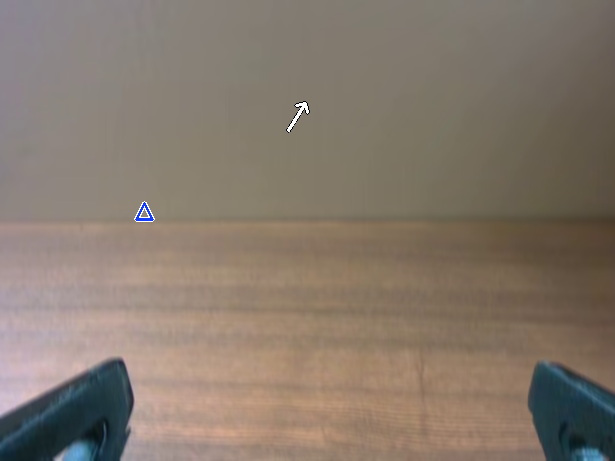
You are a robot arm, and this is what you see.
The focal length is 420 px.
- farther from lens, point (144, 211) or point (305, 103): Point (144, 211)
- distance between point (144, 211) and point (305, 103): 0.306 metres
